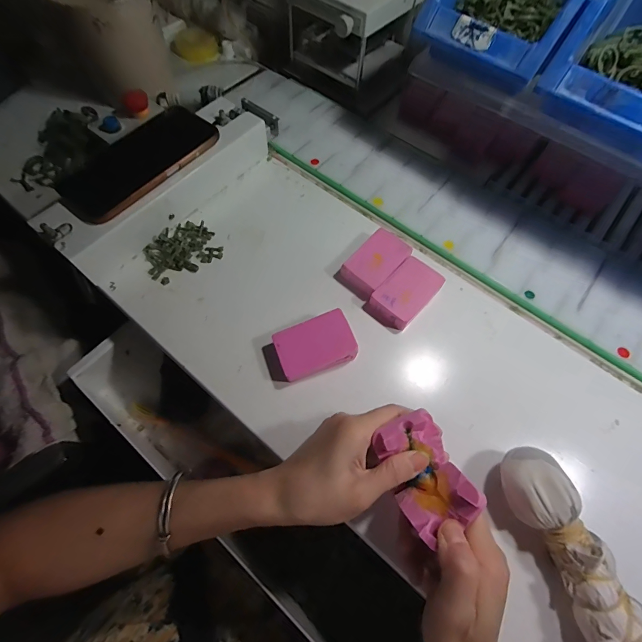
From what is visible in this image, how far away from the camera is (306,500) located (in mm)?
231

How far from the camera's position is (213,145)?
1.267 feet

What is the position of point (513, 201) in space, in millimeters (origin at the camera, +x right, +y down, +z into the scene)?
(234, -145, 433)

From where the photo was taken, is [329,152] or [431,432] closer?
[431,432]

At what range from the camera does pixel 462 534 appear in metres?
0.215

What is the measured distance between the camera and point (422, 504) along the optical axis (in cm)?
23.4

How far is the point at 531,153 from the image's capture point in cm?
44.2

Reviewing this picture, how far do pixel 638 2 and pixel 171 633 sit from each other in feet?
2.374

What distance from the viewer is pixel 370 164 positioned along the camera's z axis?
43.8cm

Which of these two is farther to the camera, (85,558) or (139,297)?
(139,297)

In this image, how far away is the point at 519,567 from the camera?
0.872ft

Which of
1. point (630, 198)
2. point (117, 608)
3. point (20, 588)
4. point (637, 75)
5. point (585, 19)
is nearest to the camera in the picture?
point (20, 588)

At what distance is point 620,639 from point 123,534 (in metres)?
0.327

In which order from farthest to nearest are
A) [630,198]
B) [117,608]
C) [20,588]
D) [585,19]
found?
[630,198]
[117,608]
[585,19]
[20,588]

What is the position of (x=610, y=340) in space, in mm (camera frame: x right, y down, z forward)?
(278, 19, 341)

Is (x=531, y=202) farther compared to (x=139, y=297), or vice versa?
(x=531, y=202)

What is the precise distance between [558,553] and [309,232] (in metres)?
0.350

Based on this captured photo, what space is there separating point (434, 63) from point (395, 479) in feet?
1.304

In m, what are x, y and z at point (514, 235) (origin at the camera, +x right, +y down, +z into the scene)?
(0.212, -0.094, 0.391)

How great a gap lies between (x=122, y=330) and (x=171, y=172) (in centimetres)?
17.7

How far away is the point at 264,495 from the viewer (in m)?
0.239

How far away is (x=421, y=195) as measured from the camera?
0.413m

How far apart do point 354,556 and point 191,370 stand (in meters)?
0.228
